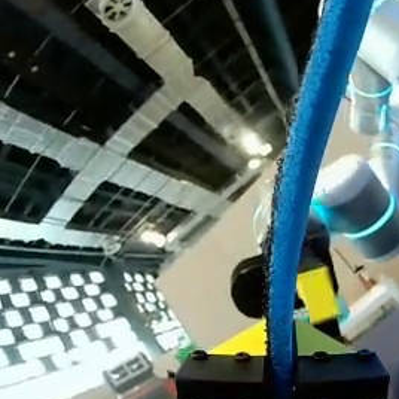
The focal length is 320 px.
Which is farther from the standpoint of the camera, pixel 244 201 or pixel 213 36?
pixel 213 36

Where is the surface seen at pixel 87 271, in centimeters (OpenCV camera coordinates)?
(-327.1, 197.1, 841.1)

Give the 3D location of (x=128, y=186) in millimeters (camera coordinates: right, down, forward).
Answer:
(-1697, -294, 7379)

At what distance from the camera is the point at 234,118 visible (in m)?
7.271

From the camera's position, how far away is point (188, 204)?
858.2cm

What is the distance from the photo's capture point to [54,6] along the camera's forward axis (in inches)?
152.29

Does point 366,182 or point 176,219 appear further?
point 176,219

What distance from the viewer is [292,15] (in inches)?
217.17

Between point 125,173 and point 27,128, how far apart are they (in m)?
2.643

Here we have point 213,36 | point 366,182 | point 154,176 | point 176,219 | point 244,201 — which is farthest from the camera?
point 176,219

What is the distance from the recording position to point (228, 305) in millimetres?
2504

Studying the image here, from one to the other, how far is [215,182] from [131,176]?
247.0 centimetres

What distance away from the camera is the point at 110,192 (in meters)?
7.582

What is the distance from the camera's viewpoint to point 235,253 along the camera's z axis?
250.9 cm

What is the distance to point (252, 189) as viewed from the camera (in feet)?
8.072

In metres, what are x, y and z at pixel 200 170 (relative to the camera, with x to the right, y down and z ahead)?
(0.010, -0.761, 8.342)

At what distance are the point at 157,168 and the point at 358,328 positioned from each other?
6.306 metres

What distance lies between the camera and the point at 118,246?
353.44 inches

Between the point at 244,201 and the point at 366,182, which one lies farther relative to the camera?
the point at 244,201

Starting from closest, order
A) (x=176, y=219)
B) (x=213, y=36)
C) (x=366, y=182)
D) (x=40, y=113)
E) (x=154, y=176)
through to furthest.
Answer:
(x=366, y=182) → (x=40, y=113) → (x=213, y=36) → (x=154, y=176) → (x=176, y=219)

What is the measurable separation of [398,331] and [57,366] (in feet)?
24.345

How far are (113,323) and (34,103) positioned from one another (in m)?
5.692

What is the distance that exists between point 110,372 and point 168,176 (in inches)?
203.96
